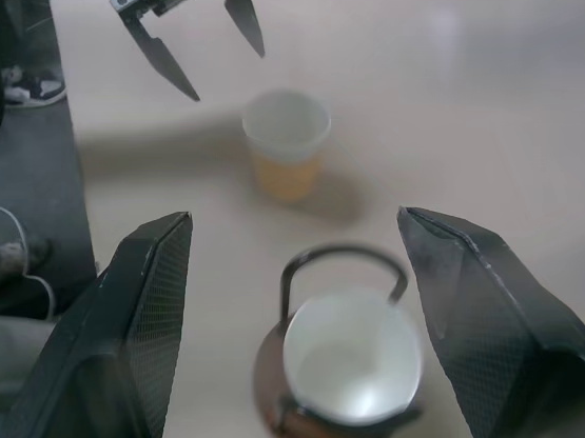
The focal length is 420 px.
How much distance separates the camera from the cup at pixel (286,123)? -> 35.9 cm
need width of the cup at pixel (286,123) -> 6.3 cm
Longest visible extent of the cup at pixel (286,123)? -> 9.2 cm
